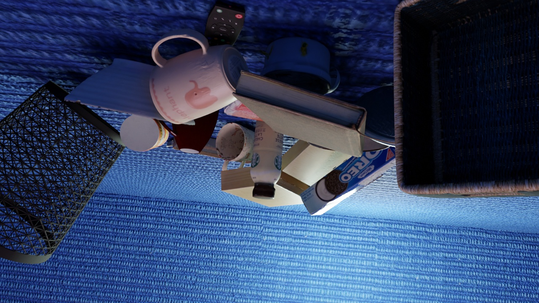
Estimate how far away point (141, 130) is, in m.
0.700
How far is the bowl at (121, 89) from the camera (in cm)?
54.9
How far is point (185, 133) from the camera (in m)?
0.665
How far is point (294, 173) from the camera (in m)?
0.821
